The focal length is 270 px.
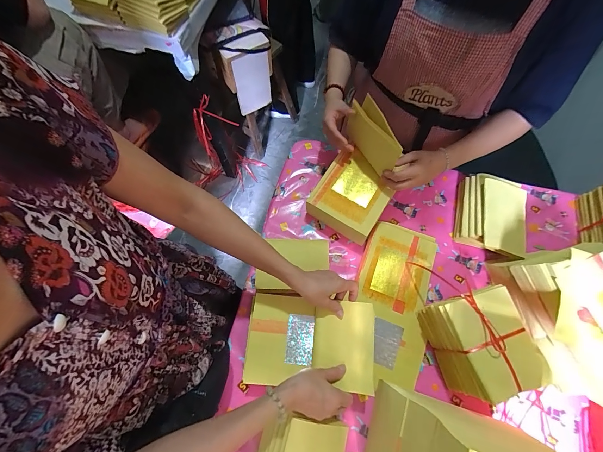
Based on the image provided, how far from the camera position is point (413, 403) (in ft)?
1.340

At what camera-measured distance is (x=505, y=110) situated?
0.571 meters

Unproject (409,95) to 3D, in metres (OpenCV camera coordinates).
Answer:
(0.231, -0.280, 0.589)

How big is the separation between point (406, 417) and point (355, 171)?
47.9cm

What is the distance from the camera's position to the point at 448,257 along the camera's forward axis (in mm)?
649

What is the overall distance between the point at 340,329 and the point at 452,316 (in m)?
0.202

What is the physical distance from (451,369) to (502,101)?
540 millimetres

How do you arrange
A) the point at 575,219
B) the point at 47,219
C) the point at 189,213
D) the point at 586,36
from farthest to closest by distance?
the point at 575,219 → the point at 586,36 → the point at 189,213 → the point at 47,219

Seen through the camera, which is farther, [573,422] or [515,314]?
[573,422]

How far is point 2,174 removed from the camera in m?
0.186

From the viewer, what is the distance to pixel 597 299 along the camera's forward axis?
437 millimetres

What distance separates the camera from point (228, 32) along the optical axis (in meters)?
1.087

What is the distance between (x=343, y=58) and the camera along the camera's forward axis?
2.190 feet

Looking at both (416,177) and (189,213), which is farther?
(416,177)

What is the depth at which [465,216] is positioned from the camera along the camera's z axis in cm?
63.4

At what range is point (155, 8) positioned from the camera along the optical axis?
74.6cm

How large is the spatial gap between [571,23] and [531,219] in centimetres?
41.5

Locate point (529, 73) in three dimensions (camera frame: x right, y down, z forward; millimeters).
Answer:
(407, -272, 490)

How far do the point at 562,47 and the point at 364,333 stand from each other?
60.4cm

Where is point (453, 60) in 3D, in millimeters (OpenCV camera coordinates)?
(278, -303, 503)

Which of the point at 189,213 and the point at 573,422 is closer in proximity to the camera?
the point at 189,213

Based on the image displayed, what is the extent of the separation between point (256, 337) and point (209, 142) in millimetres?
1027

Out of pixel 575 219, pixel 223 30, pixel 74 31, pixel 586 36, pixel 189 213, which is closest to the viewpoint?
pixel 189 213
